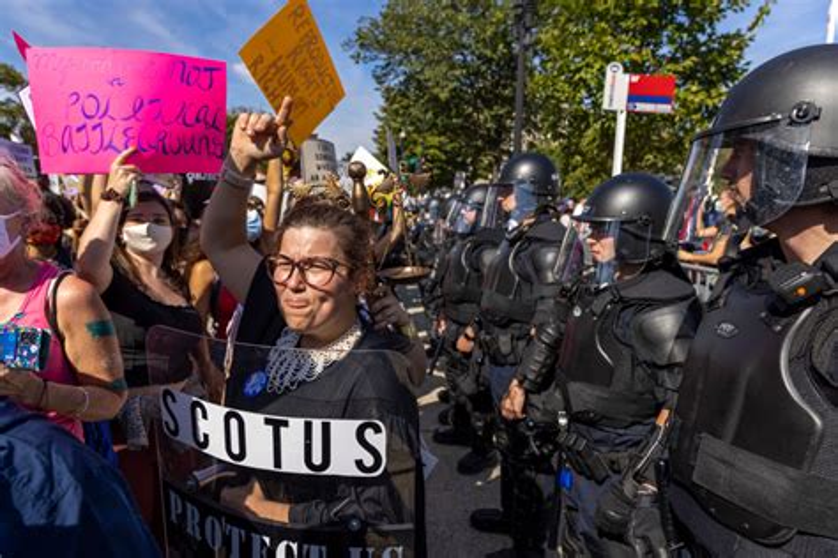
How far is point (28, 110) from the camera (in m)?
2.936
